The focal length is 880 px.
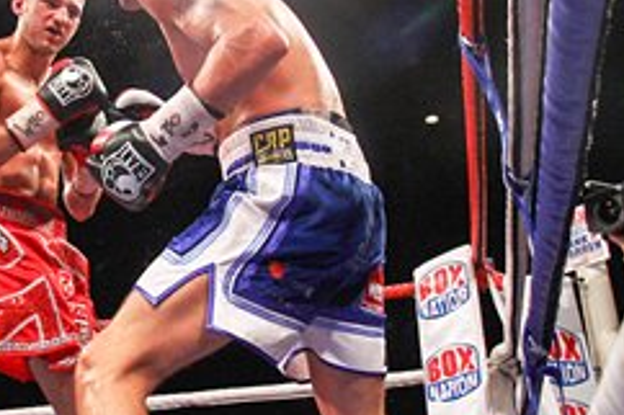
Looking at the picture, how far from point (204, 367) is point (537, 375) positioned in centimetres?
968

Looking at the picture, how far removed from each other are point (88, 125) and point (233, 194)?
2.73 ft

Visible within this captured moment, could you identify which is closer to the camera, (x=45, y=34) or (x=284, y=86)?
(x=284, y=86)

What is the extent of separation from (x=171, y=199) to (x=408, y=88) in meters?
2.83

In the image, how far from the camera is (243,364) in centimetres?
1112

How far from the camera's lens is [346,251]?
1513 millimetres

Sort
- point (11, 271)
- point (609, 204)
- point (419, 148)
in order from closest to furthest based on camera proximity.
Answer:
point (609, 204)
point (11, 271)
point (419, 148)

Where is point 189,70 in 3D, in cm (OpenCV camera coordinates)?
(-24, -27, 176)

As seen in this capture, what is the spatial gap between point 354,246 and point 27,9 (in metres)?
1.43

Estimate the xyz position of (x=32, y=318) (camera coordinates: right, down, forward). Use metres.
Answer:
(-0.68, 0.27, 2.11)

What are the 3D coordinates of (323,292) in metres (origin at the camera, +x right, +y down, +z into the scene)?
(0.02, 0.15, 1.51)

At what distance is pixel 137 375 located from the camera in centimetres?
139

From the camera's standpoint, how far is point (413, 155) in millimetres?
9347

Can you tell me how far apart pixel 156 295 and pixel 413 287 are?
146 cm

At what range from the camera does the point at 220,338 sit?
1.43 m

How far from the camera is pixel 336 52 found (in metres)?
7.94

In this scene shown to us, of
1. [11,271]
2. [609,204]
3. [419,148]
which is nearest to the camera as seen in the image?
[609,204]

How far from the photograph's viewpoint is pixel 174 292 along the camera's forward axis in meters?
1.41

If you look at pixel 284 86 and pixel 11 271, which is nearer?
pixel 284 86

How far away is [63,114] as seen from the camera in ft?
6.03

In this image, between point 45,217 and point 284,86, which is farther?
point 45,217

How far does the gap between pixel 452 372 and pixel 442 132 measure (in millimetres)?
6638

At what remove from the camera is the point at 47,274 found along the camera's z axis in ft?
7.06
